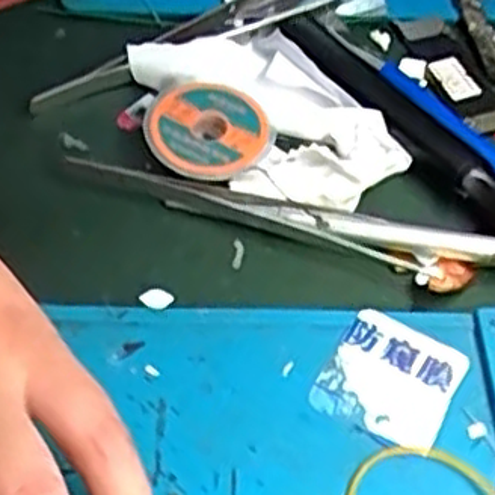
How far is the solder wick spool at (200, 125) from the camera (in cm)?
32.5
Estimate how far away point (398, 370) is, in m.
0.269
